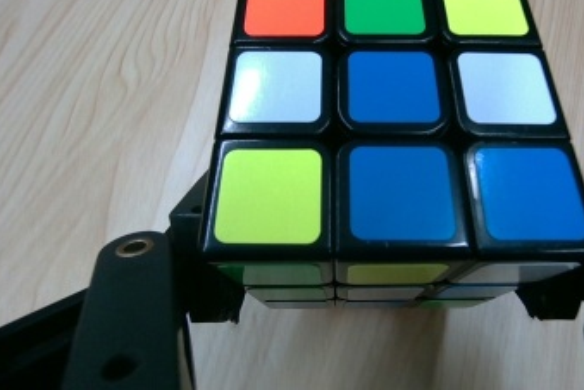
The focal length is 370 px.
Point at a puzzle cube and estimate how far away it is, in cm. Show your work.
Position in the image: (395, 119)
Edges: (216, 143), (571, 143)
Apparent size = 571 − 216 = 355 px
Actual size ≈ 6.2 cm
Distance from the camera = focal length × actual size / apparent size = 370 × 6.2 / 355 = 6.5 cm
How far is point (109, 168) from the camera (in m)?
0.148
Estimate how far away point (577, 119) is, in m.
0.146
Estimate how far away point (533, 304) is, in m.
0.080
